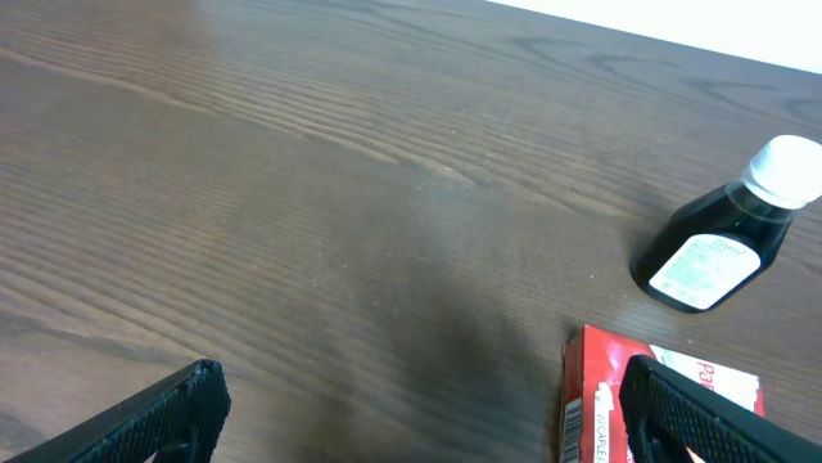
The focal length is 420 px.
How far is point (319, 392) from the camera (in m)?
0.21
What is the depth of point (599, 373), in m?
0.20
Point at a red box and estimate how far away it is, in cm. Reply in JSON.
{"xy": [597, 353], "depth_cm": 20.5}
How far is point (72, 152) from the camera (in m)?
0.30
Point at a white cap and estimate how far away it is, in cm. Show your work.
Location: (784, 172)
Opposite edges: (781, 135), (781, 206)
Size in the image = 206 - 135 = 71 px
Real size ≈ 3.3 cm
Depth = focal length · real size / size in the image = 420 · 3.3 / 71 = 19.5 cm
